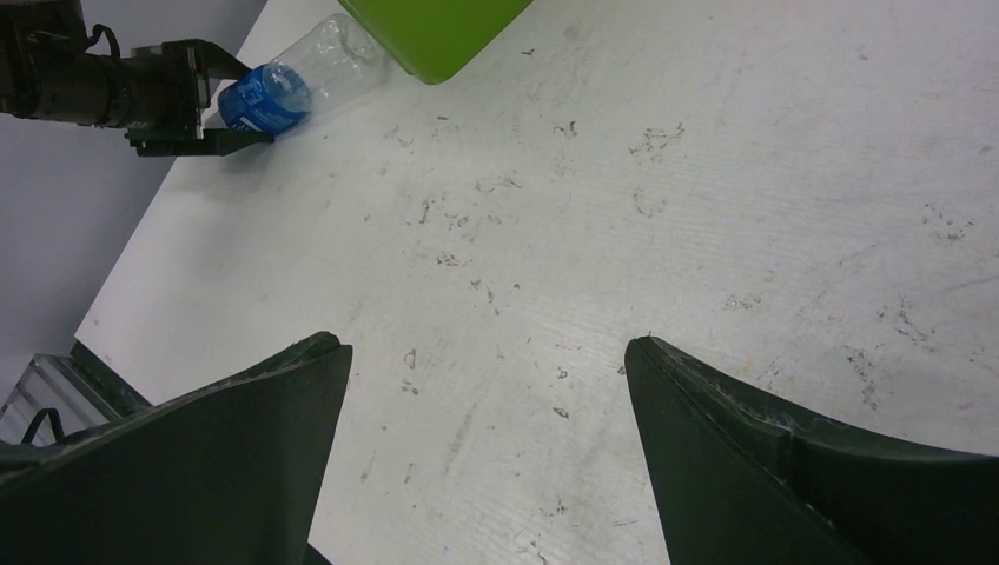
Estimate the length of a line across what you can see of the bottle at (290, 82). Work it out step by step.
Actual span ≈ 6.5 cm
Edge pixels: (274, 59), (311, 112)
Span in pixels = √((311 - 274)² + (112 - 59)²) = 65 px
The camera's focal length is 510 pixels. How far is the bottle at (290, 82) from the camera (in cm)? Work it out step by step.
Distance from the camera = focal length · actual span / span in pixels = 510 · 6.5 / 65 = 51.0 cm
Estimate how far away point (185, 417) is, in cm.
8.2
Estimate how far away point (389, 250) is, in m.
0.422
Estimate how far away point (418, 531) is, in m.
0.324
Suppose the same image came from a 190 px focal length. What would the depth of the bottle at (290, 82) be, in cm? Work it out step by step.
Distance from the camera = focal length · actual span / span in pixels = 190 · 6.5 / 65 = 19.0 cm
